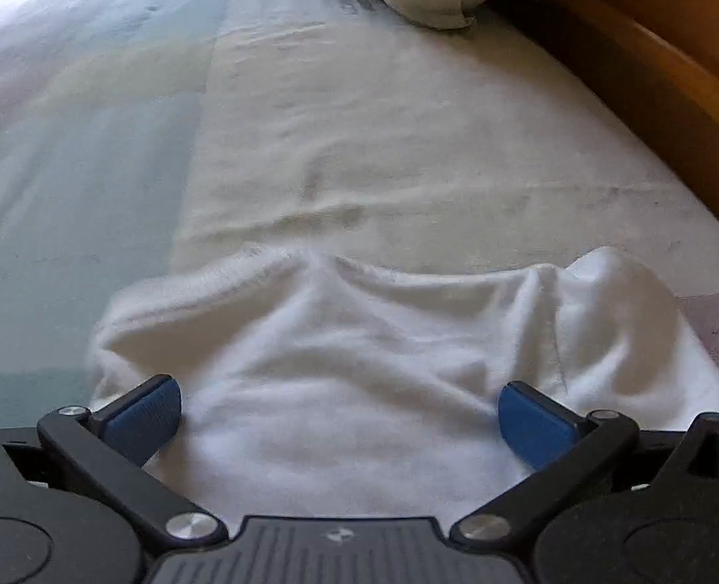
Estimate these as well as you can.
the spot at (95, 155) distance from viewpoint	29.2 cm.
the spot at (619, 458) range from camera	7.8 cm.
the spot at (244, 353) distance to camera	15.6 cm.
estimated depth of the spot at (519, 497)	6.8 cm.
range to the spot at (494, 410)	14.1 cm.
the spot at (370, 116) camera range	32.7 cm.
